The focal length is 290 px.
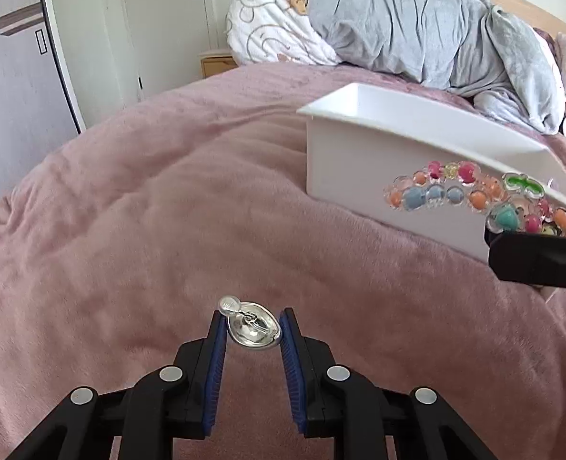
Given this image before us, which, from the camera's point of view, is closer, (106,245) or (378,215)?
(106,245)

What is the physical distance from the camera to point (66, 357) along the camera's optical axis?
0.484ft

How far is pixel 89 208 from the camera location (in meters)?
0.254

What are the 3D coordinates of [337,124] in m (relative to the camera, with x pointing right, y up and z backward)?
(0.048, 0.090, -0.236)

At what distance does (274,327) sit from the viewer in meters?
0.109

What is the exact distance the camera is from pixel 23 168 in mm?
976

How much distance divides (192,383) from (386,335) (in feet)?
0.495

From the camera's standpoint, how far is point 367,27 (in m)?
0.678

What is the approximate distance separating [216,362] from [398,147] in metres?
0.207

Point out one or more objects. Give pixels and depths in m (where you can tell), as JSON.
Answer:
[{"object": "pink blanket", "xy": [103, 260], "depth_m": 0.211}, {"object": "bracelet", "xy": [480, 197]}, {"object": "white box", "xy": [346, 160], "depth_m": 0.256}, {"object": "small silver pendant", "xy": [251, 331], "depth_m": 0.109}]

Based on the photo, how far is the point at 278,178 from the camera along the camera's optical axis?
31.0cm

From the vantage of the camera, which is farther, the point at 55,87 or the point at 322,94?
the point at 55,87

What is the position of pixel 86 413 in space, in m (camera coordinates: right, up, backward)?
(-0.048, -0.046, -0.050)

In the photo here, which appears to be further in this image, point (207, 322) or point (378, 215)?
point (378, 215)

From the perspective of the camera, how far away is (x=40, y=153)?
1.051 meters

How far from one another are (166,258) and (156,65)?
2.250 metres

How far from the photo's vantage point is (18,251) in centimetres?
20.8

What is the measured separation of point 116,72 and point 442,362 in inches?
101.64
